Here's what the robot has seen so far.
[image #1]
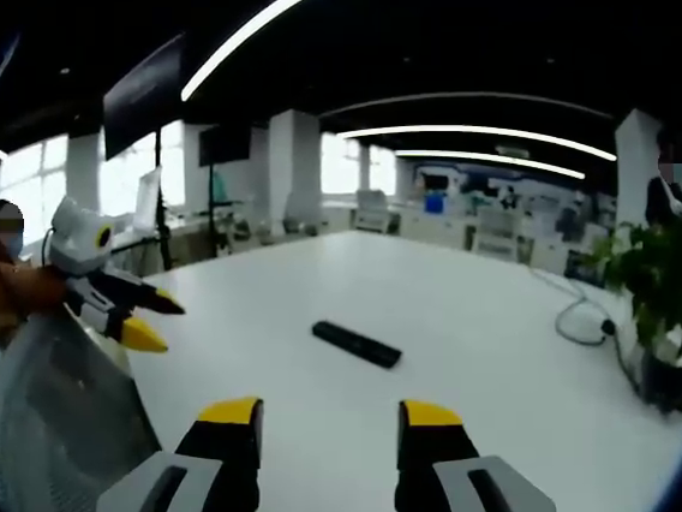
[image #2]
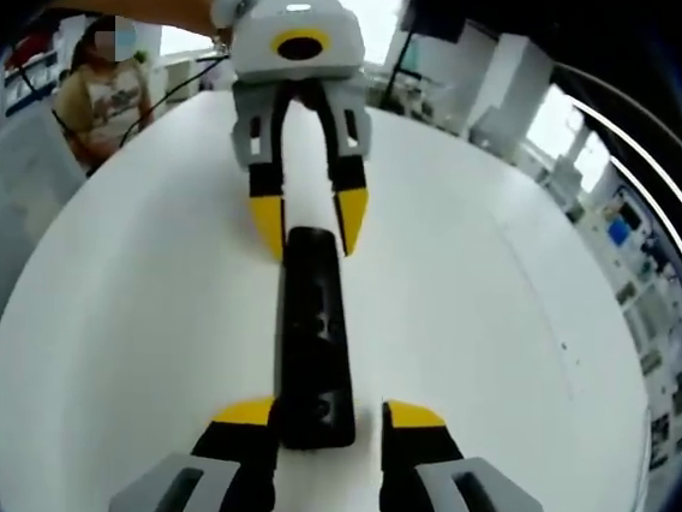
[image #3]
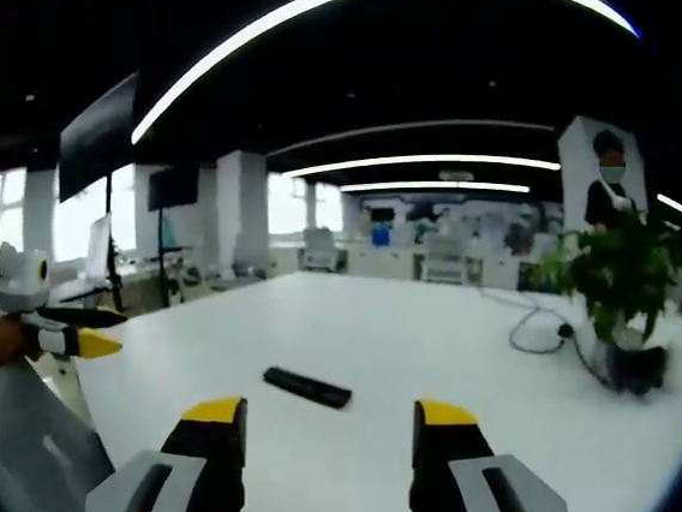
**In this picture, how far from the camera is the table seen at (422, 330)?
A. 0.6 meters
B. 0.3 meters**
A. 0.6 meters

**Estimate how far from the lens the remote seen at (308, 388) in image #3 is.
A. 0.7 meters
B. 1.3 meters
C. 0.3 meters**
C. 0.3 meters

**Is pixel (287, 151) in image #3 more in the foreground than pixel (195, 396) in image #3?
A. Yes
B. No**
B. No

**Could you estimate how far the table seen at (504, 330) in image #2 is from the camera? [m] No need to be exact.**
0.2 meters

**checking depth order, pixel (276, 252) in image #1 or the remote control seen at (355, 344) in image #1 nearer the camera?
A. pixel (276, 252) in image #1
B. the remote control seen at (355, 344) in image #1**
B. the remote control seen at (355, 344) in image #1

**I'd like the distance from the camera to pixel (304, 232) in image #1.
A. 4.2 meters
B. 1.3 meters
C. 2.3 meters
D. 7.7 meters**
C. 2.3 meters

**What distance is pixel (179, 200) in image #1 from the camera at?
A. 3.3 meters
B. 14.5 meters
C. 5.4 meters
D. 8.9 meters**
A. 3.3 meters

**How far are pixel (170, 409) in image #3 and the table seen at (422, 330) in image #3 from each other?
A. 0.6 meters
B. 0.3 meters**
A. 0.6 meters

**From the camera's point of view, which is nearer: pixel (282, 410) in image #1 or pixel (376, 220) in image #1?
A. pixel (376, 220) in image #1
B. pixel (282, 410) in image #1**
B. pixel (282, 410) in image #1

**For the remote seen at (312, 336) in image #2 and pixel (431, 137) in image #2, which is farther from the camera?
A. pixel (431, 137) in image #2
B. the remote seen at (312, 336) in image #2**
A. pixel (431, 137) in image #2

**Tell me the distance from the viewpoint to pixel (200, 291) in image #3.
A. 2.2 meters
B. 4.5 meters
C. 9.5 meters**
A. 2.2 meters

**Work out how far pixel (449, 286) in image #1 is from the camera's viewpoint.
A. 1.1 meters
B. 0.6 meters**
B. 0.6 meters

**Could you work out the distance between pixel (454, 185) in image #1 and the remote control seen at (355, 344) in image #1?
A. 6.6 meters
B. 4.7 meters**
B. 4.7 meters

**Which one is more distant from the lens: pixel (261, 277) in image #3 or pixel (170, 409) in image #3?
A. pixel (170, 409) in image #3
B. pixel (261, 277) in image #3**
B. pixel (261, 277) in image #3

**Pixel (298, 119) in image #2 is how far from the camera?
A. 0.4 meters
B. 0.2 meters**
A. 0.4 meters

